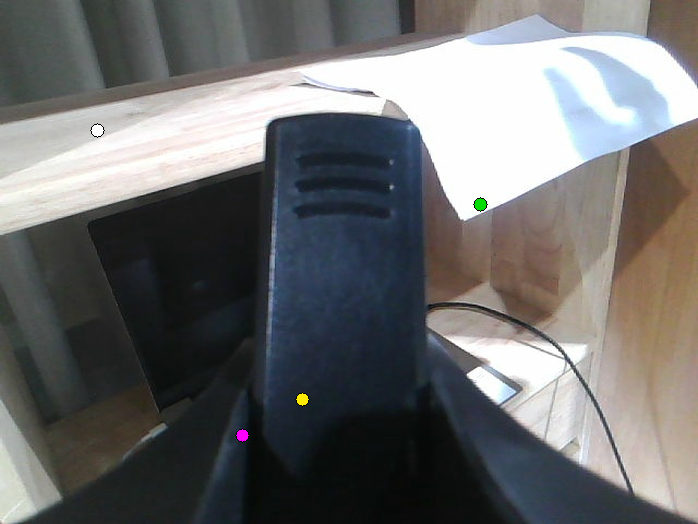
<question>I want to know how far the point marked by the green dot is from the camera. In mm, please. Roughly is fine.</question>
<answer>324 millimetres</answer>
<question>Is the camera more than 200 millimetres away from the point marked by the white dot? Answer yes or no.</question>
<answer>yes</answer>
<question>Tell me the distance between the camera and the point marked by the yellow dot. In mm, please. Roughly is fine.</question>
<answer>93 millimetres</answer>
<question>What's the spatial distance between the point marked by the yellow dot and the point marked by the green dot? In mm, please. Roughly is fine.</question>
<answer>253 millimetres</answer>
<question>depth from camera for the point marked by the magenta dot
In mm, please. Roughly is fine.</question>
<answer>92 millimetres</answer>
